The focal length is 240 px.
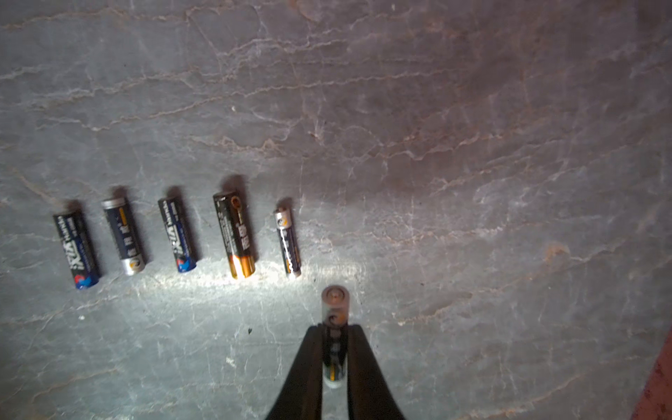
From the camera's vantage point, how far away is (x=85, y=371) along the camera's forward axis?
0.16m

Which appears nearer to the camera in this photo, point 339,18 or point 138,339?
point 339,18

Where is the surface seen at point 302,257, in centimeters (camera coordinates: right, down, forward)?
(-1.9, 3.2, 15.7)

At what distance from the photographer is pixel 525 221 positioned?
0.17 m

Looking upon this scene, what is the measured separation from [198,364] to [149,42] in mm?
189

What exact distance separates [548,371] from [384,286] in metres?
0.18

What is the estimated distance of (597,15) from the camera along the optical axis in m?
0.14

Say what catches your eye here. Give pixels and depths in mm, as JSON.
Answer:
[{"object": "sixth battery", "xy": [335, 303], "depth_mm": 85}]

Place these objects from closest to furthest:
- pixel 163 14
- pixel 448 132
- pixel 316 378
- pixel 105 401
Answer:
pixel 316 378 → pixel 163 14 → pixel 448 132 → pixel 105 401

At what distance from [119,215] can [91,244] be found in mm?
32

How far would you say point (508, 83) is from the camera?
14.3 centimetres

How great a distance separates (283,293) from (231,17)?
0.15 m

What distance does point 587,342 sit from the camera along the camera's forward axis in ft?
0.68

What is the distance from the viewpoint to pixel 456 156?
151mm

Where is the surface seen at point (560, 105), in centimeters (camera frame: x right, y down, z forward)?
(14.6, -6.0, 15.0)

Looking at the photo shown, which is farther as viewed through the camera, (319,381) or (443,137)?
(443,137)

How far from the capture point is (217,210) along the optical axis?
0.13 meters

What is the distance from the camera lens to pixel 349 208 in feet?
0.50
